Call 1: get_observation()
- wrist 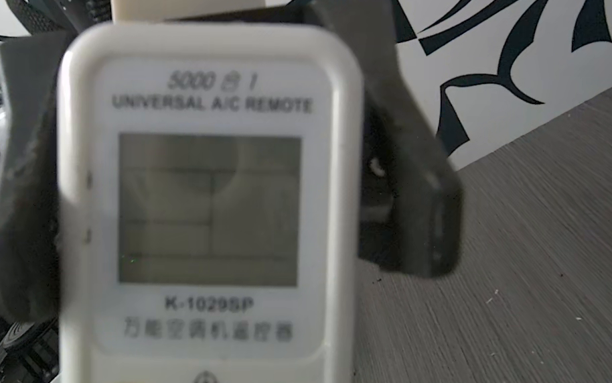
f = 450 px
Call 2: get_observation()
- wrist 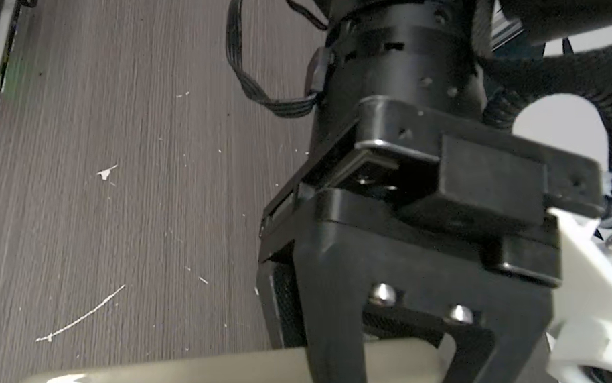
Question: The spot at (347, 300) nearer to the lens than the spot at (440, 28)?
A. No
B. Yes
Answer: B.

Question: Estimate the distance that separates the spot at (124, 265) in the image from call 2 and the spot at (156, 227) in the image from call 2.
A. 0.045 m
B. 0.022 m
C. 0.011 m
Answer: A.

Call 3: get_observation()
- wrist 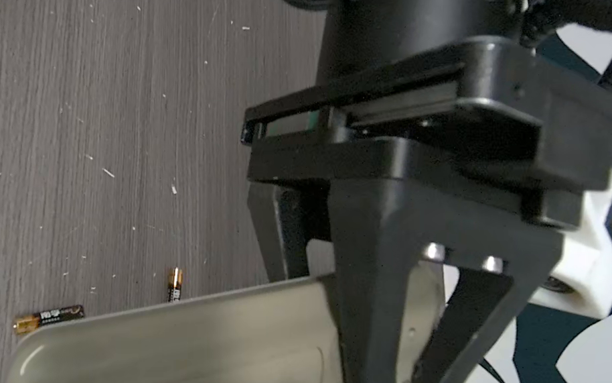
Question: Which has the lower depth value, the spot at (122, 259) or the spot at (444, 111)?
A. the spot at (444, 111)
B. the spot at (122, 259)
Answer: A.

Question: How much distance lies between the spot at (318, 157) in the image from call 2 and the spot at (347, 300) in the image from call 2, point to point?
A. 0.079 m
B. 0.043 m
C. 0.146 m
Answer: B.

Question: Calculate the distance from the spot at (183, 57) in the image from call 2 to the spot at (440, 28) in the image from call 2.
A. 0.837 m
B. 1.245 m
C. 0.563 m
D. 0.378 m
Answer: D.

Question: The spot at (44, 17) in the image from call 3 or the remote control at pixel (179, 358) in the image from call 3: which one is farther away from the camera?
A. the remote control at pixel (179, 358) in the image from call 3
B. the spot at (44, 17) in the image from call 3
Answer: B.

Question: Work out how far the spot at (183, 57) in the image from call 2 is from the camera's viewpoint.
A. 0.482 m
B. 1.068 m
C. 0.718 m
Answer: A.

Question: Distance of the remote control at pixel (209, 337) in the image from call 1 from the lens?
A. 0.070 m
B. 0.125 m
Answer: A.

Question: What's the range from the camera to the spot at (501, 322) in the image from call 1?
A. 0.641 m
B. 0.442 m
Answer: B.

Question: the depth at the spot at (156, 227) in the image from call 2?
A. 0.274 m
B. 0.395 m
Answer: B.

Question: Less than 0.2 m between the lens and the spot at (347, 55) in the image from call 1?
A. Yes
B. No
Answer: A.

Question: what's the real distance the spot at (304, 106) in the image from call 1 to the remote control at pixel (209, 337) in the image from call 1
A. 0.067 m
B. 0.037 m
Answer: B.

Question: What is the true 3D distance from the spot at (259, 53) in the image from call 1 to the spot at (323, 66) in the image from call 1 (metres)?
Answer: 0.010 m

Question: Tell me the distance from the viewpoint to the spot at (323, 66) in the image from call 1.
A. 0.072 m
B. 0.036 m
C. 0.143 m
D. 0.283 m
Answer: A.

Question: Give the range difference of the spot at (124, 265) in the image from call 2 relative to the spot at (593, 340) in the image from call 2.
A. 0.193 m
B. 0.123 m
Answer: A.

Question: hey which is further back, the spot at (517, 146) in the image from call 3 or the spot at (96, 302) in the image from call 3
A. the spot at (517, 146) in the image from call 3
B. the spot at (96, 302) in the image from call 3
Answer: B.

